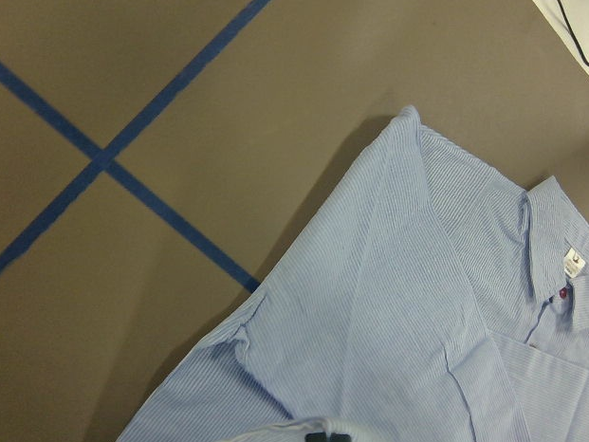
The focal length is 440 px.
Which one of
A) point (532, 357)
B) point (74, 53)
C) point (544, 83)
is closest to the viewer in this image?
point (74, 53)

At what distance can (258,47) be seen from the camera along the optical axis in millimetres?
344

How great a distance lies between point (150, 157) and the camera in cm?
31.0

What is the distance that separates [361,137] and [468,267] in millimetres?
158

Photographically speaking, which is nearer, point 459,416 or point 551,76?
point 459,416

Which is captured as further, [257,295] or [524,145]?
[524,145]

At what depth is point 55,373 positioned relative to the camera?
0.921ft

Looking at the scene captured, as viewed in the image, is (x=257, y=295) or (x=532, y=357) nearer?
(x=257, y=295)

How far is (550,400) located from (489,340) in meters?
0.101

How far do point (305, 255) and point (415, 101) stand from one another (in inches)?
6.92

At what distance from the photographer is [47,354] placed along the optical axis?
28.0 cm

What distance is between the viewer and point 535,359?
0.432 m

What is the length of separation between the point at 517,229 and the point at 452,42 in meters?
0.191

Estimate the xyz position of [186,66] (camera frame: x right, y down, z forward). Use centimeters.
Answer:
(-7.9, -11.2, 32.3)

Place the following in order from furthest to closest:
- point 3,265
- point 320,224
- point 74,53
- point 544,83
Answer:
point 544,83, point 320,224, point 74,53, point 3,265

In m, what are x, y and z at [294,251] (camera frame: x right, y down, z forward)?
(0.000, 0.024, 0.343)

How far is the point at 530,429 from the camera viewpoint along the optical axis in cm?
42.4

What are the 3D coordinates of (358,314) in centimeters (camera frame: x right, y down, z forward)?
(5.2, 7.7, 36.2)

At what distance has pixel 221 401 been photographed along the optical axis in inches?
12.51

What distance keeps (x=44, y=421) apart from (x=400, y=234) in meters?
0.295

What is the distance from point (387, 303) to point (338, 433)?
20.3 centimetres

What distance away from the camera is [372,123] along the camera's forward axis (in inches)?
14.91

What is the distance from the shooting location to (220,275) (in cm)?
32.3
